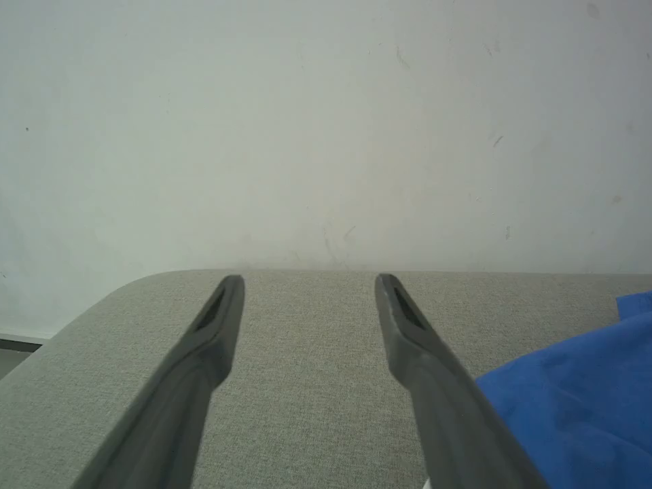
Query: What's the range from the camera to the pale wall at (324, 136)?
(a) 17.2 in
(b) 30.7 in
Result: a
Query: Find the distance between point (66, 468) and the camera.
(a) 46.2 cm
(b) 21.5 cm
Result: b
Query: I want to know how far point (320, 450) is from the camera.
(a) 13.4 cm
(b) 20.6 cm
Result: b
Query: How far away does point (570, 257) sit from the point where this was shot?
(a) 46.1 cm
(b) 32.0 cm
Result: a
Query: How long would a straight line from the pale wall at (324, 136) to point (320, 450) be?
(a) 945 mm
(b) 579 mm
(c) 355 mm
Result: c
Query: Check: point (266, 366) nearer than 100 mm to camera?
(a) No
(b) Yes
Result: a
